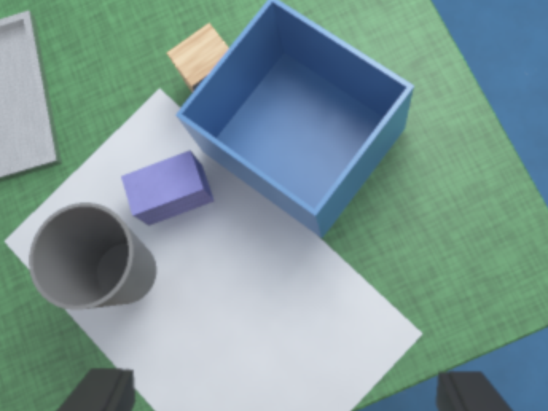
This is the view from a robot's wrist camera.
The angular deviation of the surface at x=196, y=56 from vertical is 90°.
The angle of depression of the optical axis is 75°.
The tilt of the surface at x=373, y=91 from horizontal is 90°.
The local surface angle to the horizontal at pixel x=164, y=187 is 0°.
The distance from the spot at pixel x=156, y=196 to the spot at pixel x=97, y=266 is 4 inches.
